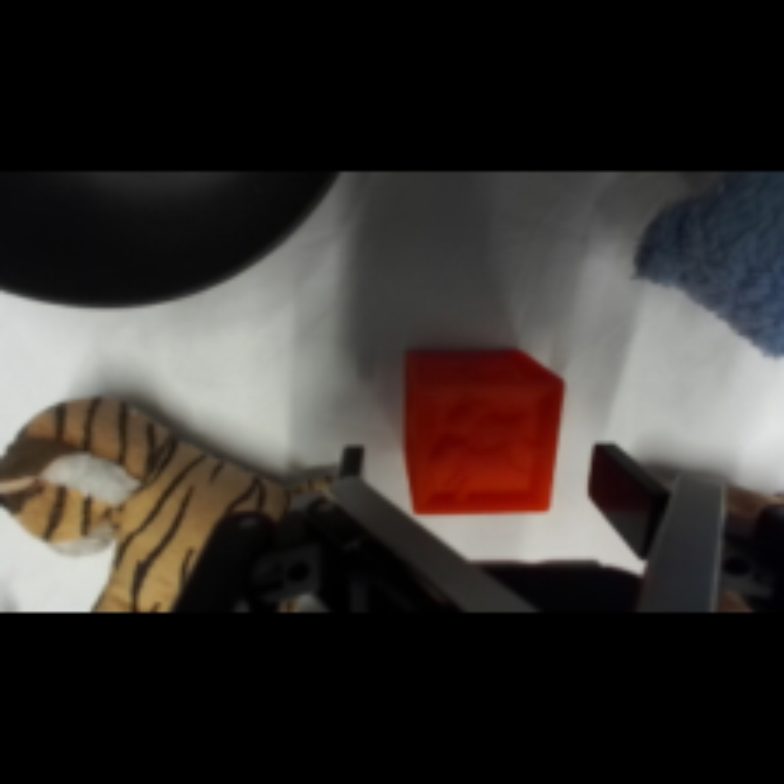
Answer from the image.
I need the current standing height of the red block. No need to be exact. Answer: 5 cm
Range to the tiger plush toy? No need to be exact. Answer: 16 cm
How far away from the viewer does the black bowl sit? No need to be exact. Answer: 16 cm
